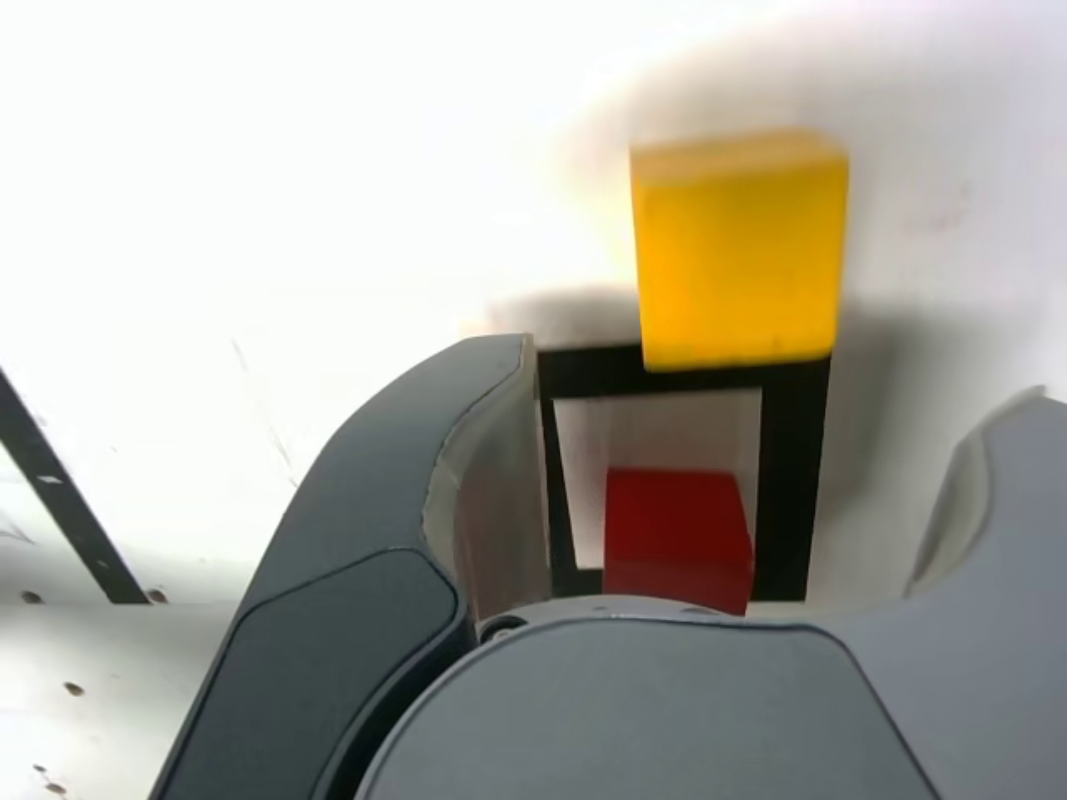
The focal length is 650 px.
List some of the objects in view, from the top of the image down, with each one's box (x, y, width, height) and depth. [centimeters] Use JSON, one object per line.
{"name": "yellow cube", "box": [630, 130, 219, 240], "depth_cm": 12.8}
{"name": "red cube", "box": [604, 468, 150, 147], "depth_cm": 18.0}

